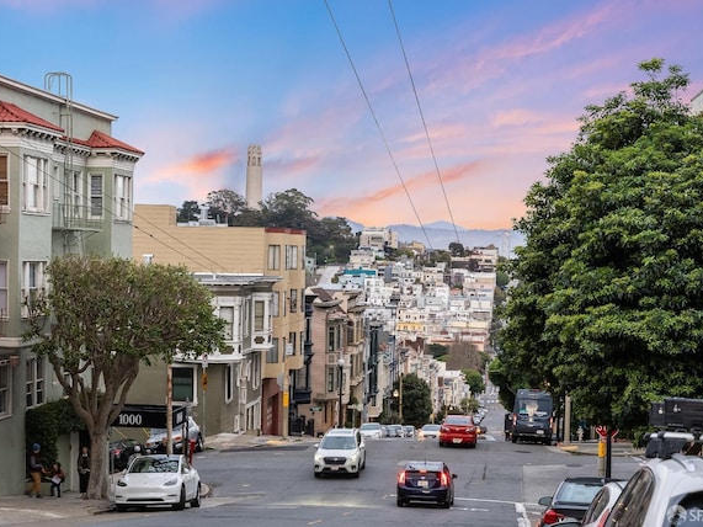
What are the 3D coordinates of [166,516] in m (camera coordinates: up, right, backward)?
(-6.19, -4.52, -28.97)

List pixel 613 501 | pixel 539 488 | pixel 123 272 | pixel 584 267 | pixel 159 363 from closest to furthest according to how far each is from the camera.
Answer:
pixel 613 501
pixel 584 267
pixel 123 272
pixel 539 488
pixel 159 363

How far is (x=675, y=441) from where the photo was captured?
7161 millimetres

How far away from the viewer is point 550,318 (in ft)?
78.7

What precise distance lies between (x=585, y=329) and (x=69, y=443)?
856 inches

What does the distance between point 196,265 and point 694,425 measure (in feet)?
205

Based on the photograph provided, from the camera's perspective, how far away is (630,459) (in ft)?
167

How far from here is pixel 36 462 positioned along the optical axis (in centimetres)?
3444

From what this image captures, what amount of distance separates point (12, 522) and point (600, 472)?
21126 millimetres

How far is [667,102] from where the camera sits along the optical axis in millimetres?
27692

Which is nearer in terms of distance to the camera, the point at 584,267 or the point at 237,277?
the point at 584,267

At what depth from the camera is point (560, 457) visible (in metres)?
53.2

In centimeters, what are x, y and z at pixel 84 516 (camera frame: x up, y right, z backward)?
(-636, -671, -2976)

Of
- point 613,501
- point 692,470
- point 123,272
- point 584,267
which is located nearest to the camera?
point 692,470

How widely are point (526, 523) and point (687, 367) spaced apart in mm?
9624

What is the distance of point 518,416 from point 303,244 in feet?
64.1

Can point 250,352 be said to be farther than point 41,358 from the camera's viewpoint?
Yes

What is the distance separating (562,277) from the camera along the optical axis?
25.4 m

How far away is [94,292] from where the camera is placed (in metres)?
32.7

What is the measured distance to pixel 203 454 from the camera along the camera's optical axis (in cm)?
5143

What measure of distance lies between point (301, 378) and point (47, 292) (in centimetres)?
4491

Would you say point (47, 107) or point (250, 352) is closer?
point (47, 107)

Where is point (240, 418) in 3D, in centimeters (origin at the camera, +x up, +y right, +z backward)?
(-819, -587, -6274)
